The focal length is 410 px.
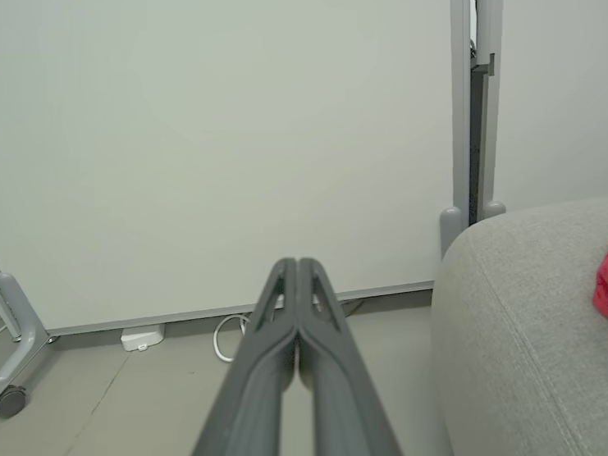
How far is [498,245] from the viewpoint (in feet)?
1.410

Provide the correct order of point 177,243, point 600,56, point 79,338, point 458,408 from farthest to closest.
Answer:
1. point 79,338
2. point 177,243
3. point 600,56
4. point 458,408

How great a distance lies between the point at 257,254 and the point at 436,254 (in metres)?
0.362

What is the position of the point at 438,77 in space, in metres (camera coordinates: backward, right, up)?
(-0.666, 0.218, 0.244)

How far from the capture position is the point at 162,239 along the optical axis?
0.811 metres

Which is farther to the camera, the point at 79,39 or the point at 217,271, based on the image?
the point at 217,271

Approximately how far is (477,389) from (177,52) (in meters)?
0.638

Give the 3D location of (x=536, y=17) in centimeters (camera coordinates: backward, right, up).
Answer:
(-61.9, 35.2, 32.0)

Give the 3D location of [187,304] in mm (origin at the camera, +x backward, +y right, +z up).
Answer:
(-880, -259, -170)

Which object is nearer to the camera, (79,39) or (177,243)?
(79,39)

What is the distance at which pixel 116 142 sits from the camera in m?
0.727

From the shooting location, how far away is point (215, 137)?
2.355 ft

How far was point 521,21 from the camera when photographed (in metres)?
0.623

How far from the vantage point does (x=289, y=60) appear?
661 millimetres

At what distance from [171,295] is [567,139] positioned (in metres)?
0.821

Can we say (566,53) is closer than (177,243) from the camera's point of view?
Yes

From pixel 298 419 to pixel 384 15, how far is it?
65.5cm

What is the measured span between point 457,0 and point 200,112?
0.442 m

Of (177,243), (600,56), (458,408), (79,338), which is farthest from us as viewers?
(79,338)

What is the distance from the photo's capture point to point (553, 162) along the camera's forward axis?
71.7cm

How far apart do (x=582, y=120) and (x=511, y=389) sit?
1.909ft

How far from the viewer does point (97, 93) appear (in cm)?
69.2

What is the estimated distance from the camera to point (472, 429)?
352mm
